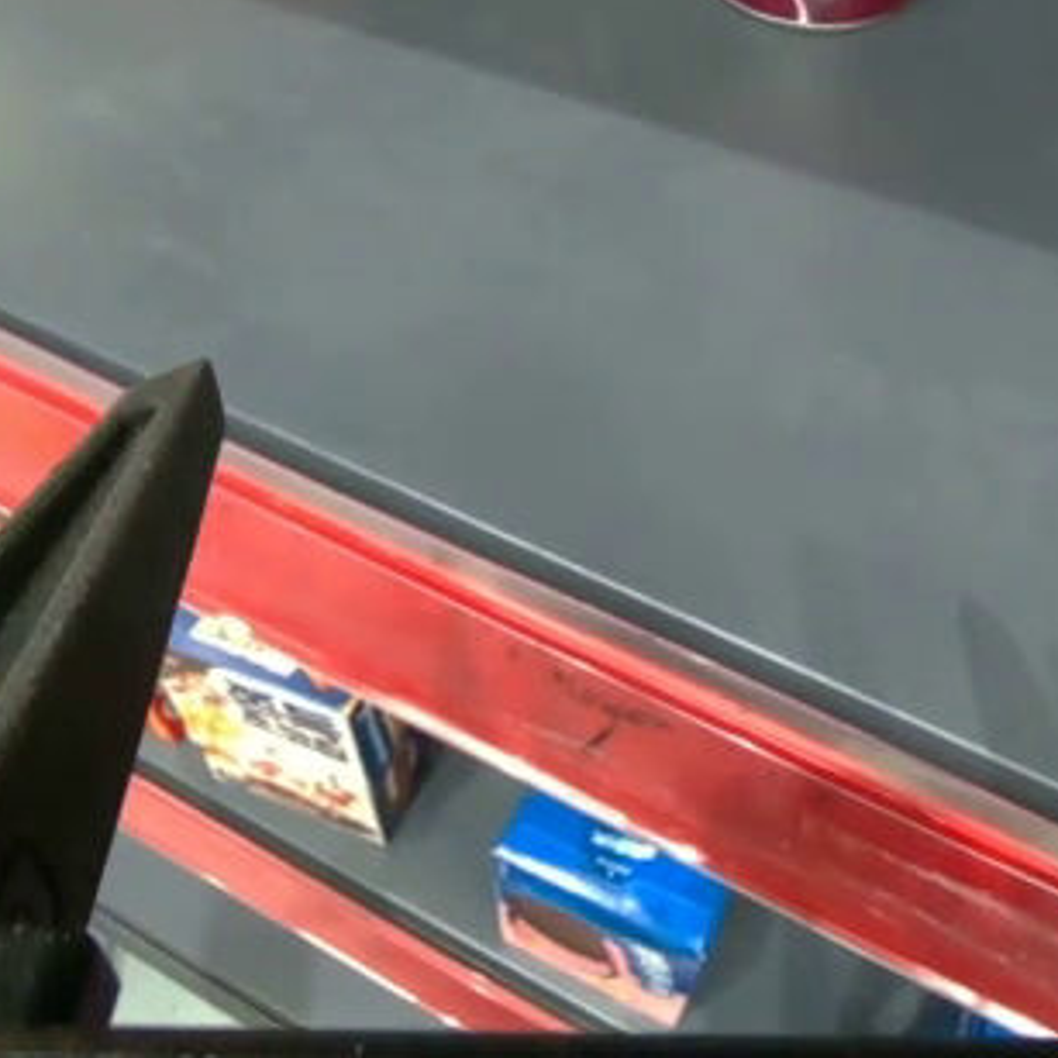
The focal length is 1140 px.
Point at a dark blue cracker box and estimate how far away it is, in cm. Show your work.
Pixel: (611, 908)
Edges: (497, 853), (704, 957)
Size in pixels = sqrt((704 - 497)^2 + (957 - 853)^2) = 232 px
Real size ≈ 9.1 cm
Distance = focal length * real size / size in pixels = 1140 * 9.1 / 232 = 44.7 cm
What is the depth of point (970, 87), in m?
0.349
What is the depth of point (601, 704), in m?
0.239
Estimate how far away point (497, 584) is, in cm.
23.7
